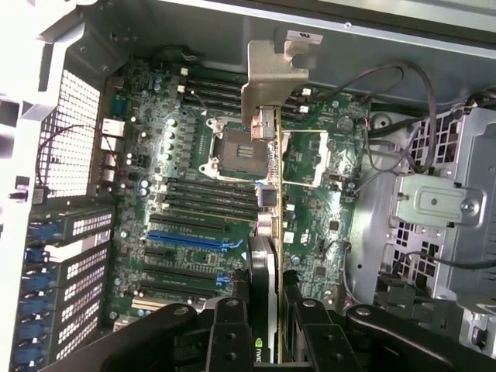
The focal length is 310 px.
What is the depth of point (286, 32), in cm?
25.6
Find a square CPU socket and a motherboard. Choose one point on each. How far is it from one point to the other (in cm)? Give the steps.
Square CPU socket: at (238, 154), depth ~ 36.6 cm
Motherboard: at (190, 173), depth ~ 36.6 cm
Offset in the image plane ~ 6.2 cm
Depth offset = 36.6 - 36.6 = 0.0 cm
Distance = sqrt(offset in the image plane**2 + depth offset**2) = sqrt(6.2**2 + 0.0**2) = 6.2 cm
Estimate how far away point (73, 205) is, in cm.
29.9
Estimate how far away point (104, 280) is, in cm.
36.0
